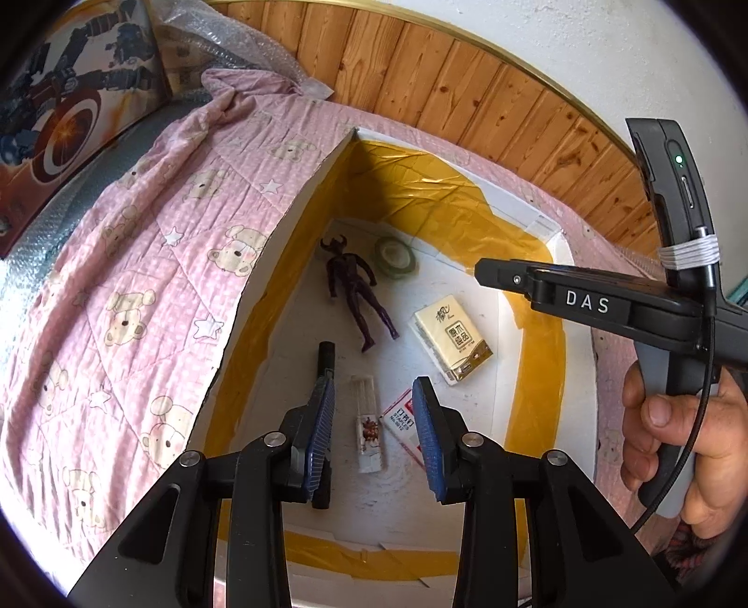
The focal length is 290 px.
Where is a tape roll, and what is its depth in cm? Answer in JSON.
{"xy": [393, 256], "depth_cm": 30.2}
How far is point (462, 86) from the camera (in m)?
0.389
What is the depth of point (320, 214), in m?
0.234
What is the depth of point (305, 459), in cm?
7.0
